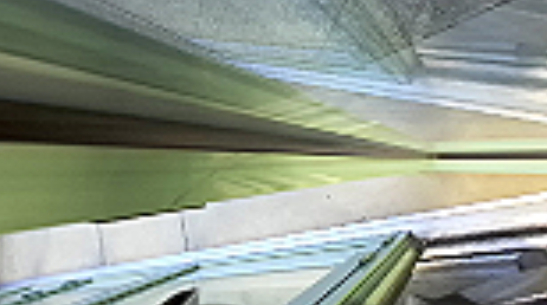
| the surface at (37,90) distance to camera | 13.9 cm |
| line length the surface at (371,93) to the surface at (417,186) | 34.6 cm |
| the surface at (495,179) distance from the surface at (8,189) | 111.8 cm |
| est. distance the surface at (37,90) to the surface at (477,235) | 105.4 cm |
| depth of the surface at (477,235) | 91.0 cm |
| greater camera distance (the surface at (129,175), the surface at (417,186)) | The surface at (417,186) |
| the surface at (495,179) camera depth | 95.2 cm |
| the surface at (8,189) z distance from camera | 12.0 cm |
